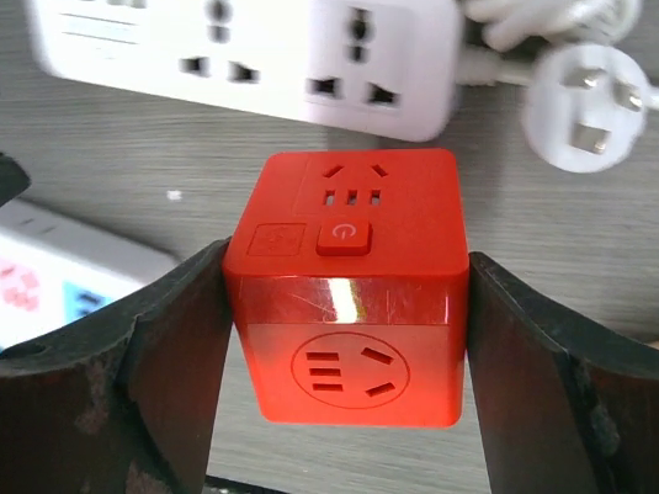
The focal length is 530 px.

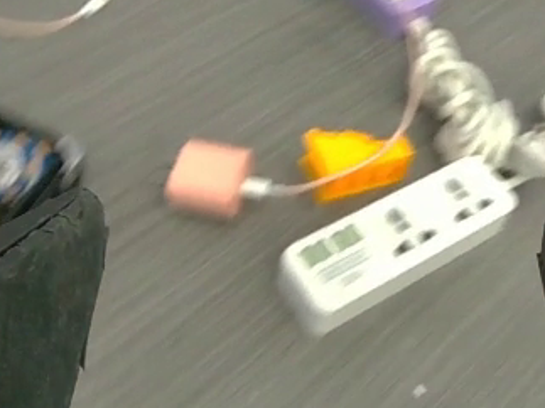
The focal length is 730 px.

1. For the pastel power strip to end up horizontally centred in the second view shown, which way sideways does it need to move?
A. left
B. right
A.
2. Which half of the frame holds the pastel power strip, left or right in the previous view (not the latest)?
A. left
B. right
A.
